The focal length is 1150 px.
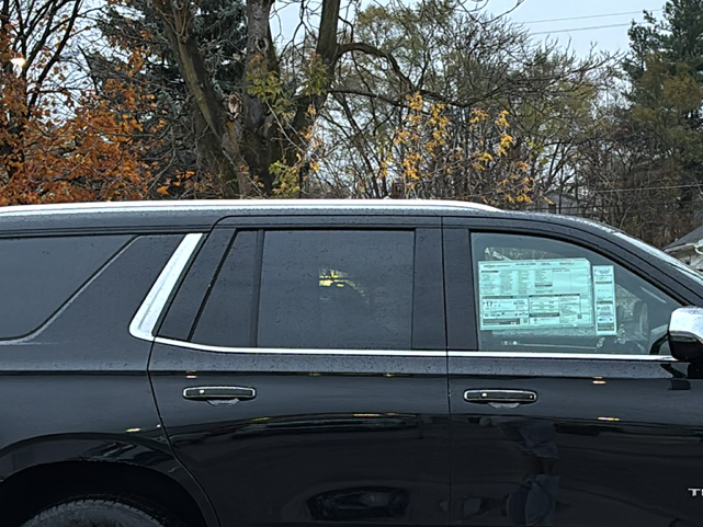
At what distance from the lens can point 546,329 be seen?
4.25m

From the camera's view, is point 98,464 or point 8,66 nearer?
point 98,464

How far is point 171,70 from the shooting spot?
30802 mm

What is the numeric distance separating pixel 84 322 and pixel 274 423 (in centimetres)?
85

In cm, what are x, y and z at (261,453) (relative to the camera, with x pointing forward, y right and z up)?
(423, -32, -69)

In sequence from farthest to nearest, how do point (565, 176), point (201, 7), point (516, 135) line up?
1. point (565, 176)
2. point (201, 7)
3. point (516, 135)

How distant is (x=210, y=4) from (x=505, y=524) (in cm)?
2706

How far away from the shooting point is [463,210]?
444cm

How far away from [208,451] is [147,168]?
19125mm

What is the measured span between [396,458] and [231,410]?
63 centimetres

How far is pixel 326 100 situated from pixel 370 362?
13623mm

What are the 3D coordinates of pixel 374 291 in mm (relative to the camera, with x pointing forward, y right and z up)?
(4367, 91, -109)

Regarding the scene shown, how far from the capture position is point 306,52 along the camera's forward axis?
66.1 feet

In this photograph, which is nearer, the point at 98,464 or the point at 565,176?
the point at 98,464

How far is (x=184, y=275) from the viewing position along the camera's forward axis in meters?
4.52

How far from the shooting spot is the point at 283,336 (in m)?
4.36

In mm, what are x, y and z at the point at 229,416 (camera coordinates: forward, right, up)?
(4262, -439, -563)

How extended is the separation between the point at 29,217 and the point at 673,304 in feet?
8.35

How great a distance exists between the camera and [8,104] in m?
20.1

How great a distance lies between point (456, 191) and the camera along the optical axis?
54.8 ft

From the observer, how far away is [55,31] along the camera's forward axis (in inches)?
886

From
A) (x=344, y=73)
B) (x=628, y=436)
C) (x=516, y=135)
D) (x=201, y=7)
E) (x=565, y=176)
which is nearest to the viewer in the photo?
(x=628, y=436)

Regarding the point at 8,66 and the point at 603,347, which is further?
the point at 8,66
